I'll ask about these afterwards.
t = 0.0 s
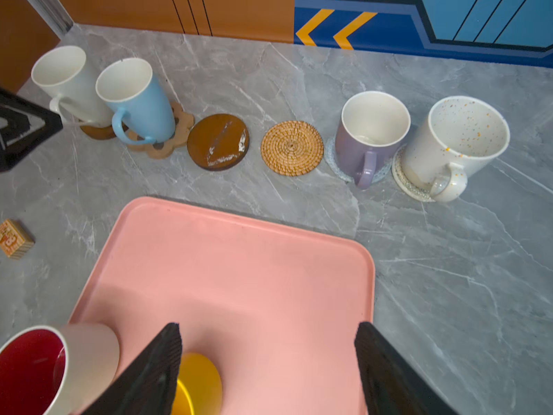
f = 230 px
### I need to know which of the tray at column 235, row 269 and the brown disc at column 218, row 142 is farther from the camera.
the brown disc

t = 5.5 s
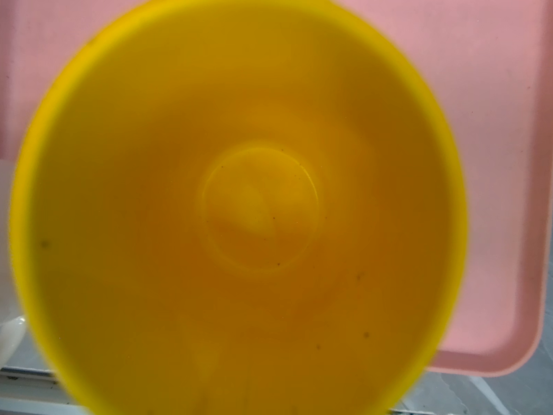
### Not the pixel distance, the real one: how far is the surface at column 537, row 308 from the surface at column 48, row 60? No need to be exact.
37 cm

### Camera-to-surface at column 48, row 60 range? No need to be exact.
16 cm

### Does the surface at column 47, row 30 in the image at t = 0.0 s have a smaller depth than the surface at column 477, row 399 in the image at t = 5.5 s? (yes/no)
no

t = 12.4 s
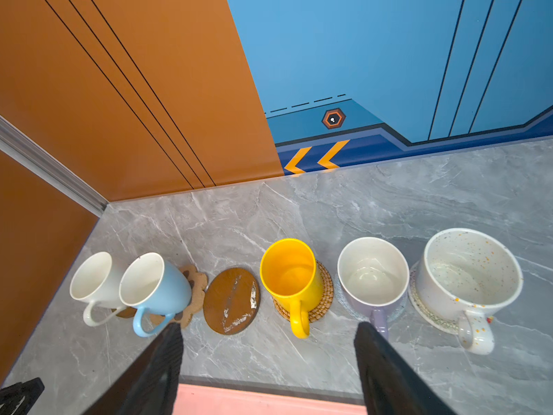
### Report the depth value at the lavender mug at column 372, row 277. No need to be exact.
38 cm

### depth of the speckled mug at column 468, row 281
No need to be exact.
34 cm

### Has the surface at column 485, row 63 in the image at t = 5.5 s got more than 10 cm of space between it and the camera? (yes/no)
yes

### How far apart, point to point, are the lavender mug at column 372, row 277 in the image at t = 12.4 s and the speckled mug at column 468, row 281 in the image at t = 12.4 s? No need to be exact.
13 cm

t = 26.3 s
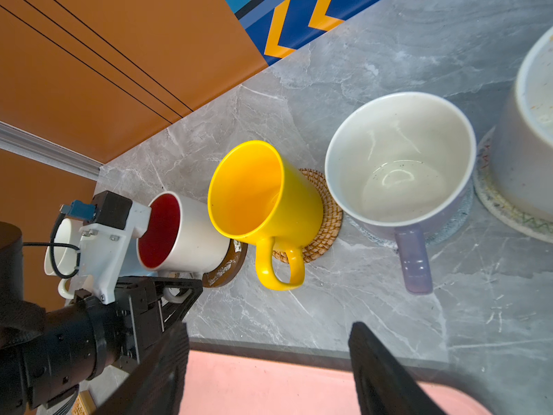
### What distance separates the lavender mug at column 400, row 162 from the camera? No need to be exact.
23 cm

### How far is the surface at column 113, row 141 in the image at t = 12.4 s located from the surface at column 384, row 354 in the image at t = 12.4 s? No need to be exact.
68 cm

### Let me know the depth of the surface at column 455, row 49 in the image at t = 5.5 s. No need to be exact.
16 cm

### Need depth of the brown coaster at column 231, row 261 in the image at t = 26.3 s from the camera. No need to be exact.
30 cm

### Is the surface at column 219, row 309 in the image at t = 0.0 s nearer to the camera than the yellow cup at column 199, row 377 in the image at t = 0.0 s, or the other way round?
the yellow cup at column 199, row 377 in the image at t = 0.0 s

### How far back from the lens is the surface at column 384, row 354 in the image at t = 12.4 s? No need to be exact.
8 cm

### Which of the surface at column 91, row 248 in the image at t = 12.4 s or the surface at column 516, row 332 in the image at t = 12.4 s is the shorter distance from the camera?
the surface at column 516, row 332 in the image at t = 12.4 s

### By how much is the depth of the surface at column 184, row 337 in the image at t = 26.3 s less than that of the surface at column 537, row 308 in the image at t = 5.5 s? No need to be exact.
7 cm

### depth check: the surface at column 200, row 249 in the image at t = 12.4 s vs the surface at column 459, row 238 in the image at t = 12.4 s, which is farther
the surface at column 200, row 249 in the image at t = 12.4 s

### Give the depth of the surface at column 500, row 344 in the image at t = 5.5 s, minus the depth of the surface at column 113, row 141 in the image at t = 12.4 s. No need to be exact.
-39 cm

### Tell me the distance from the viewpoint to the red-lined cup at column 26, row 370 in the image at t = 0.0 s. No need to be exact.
26 cm

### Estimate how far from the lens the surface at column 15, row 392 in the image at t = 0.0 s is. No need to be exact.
24 cm

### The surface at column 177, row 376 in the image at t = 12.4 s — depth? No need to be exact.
9 cm

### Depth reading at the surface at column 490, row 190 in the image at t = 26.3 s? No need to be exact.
19 cm

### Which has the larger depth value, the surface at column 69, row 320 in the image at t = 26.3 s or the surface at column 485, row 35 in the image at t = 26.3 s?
the surface at column 485, row 35 in the image at t = 26.3 s

